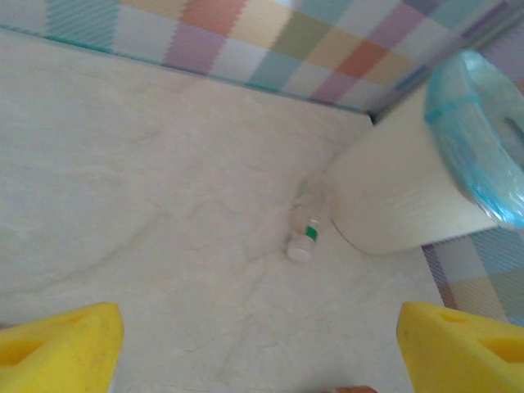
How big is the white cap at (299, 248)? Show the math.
Real size ≈ 4.4 cm
Edge pixels: (297, 261), (303, 234)
Apparent size = √((303 - 297)² + (261 - 234)²) = 28 px
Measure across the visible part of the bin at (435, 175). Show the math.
Real size ≈ 23.8 cm
Edge pixels: (415, 92), (443, 239)
Apparent size = √((443 - 415)² + (239 - 92)²) = 150 px
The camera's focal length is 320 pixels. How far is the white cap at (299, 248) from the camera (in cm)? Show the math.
Depth = focal length × real size / apparent size = 320 × 4.4 / 28 = 50.3 cm
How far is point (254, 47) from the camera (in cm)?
58.9
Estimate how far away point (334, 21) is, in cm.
57.7
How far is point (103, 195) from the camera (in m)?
0.413
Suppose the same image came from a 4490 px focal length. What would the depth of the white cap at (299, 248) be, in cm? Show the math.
Depth = focal length × real size / apparent size = 4490 × 4.4 / 28 = 705.6 cm
